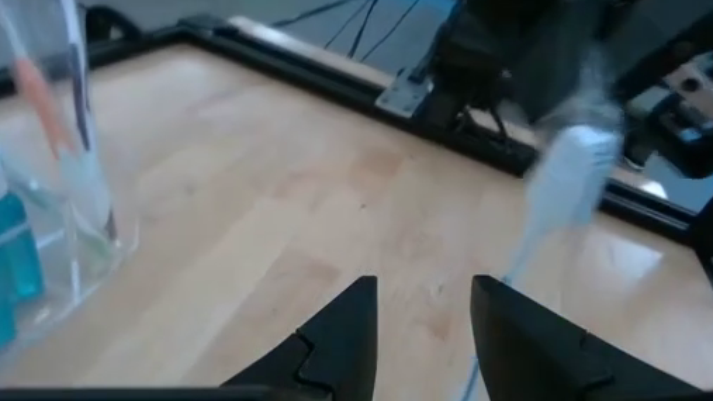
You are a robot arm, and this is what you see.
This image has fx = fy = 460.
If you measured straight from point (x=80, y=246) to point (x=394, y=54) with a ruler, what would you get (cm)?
335 centimeters
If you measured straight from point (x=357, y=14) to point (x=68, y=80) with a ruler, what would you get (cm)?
396 centimeters
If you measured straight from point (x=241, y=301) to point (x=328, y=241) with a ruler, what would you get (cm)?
10 centimeters
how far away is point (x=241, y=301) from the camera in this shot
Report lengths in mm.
308 millimeters
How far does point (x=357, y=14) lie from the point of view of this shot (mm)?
3922 millimeters
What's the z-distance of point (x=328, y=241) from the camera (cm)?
38 centimeters
